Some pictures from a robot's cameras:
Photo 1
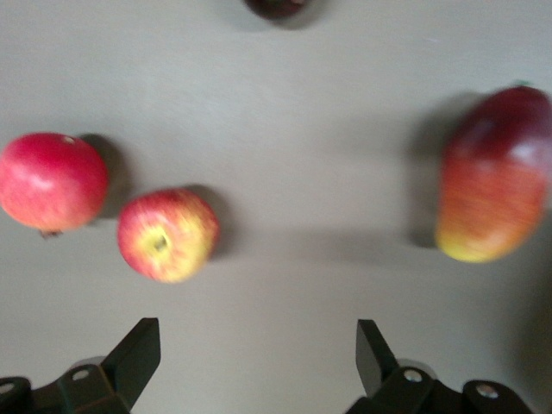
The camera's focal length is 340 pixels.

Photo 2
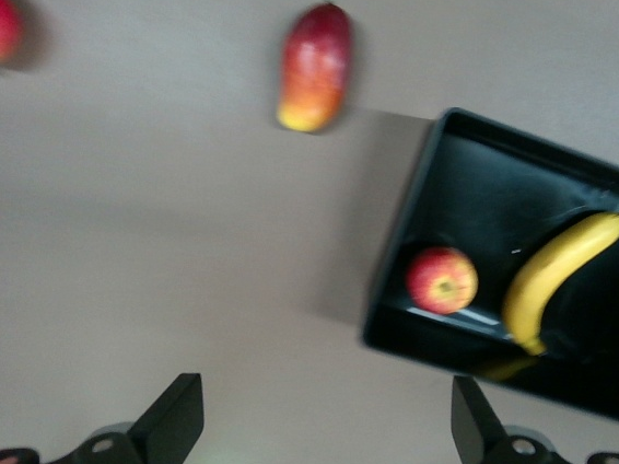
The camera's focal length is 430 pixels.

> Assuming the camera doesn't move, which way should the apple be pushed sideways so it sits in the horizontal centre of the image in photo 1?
right
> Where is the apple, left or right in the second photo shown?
right
